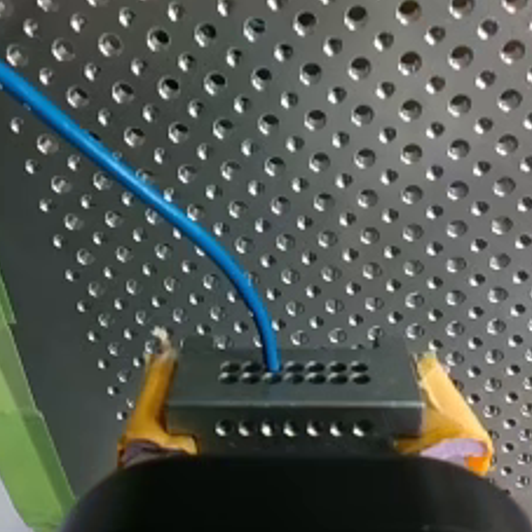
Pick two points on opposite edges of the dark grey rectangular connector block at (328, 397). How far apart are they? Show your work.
Actual span ≈ 4.0 cm
Opposite edges: (169, 397), (420, 397)
Span in the image = 420 - 169 = 251 px
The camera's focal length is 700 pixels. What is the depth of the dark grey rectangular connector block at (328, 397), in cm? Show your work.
Depth = focal length × actual span / span in the image = 700 × 4.0 / 251 = 11.2 cm
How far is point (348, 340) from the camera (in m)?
0.371
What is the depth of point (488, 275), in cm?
34.3
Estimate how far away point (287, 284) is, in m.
0.352
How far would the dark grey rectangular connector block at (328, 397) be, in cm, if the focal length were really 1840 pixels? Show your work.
Depth = focal length × actual span / span in the image = 1840 × 4.0 / 251 = 29.3 cm
